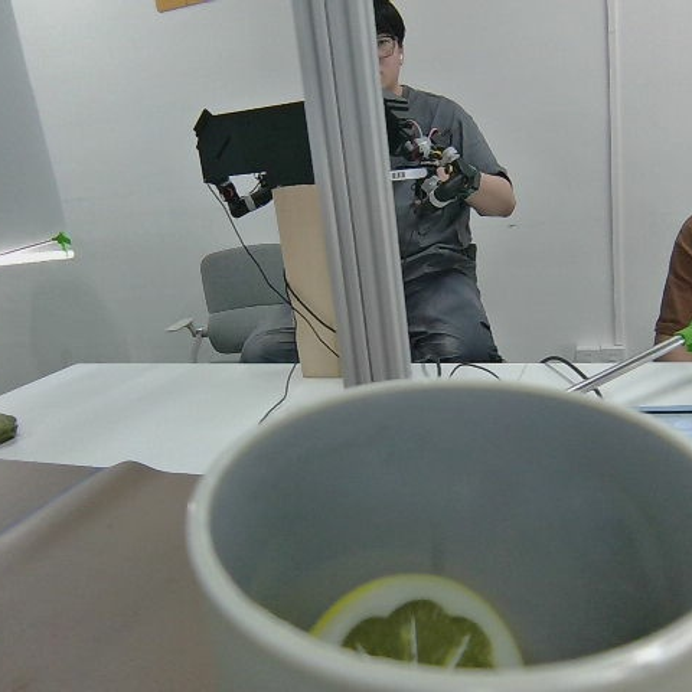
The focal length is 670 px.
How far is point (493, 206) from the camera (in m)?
1.728
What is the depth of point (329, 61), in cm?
55.1
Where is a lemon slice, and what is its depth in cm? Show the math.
Pixel: (418, 619)
Endpoints: (333, 604), (511, 633)
Size in the image = √((511 - 333)² + (633 - 604)²) = 180 px
Actual size ≈ 4.8 cm
Distance = focal length × actual size / size in the image = 670 × 4.8 / 180 = 17.9 cm
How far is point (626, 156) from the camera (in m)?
2.276
